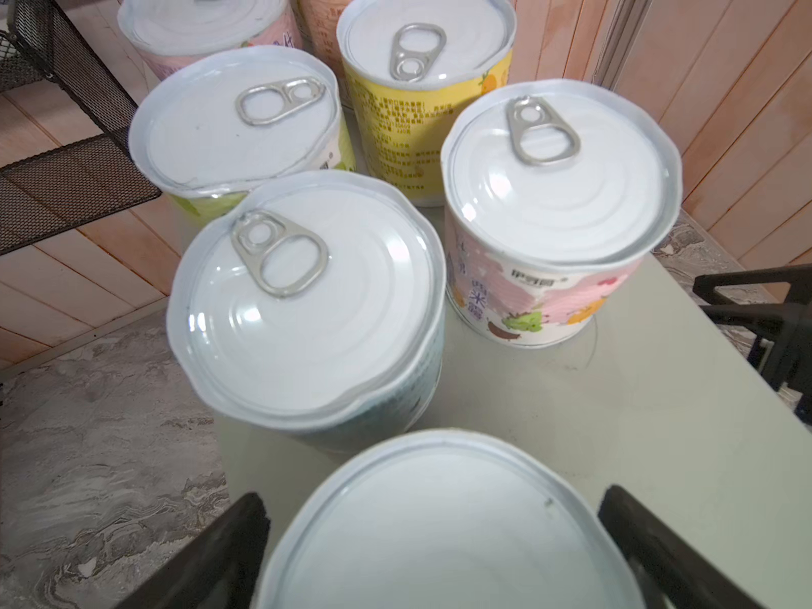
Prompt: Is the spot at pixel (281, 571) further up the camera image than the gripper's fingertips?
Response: no

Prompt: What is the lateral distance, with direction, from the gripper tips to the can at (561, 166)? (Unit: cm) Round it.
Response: 4 to the right

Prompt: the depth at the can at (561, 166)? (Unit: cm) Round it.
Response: 11

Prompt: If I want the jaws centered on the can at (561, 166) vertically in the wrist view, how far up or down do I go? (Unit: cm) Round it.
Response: 8 up

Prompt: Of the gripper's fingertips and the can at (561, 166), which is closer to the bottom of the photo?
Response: the gripper's fingertips

